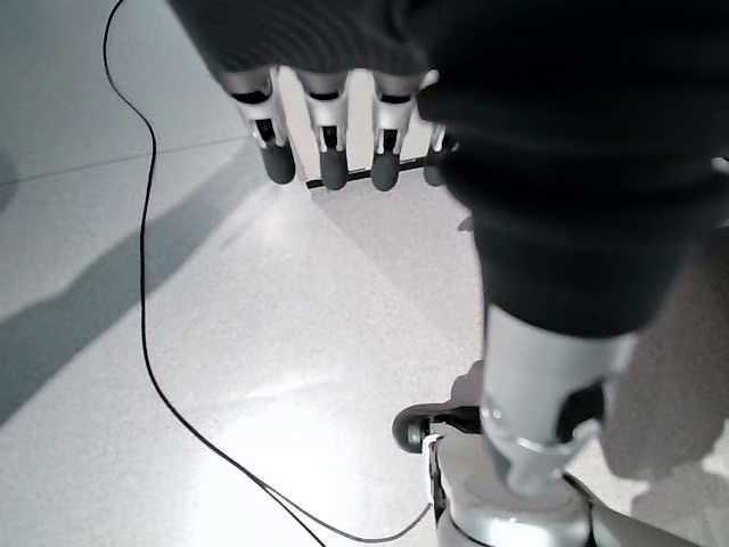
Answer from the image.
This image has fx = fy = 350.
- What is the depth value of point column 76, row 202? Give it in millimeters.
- 730 mm
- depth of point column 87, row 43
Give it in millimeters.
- 874 mm
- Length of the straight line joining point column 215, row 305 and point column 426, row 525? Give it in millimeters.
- 486 mm
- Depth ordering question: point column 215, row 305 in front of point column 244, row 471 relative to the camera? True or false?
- false
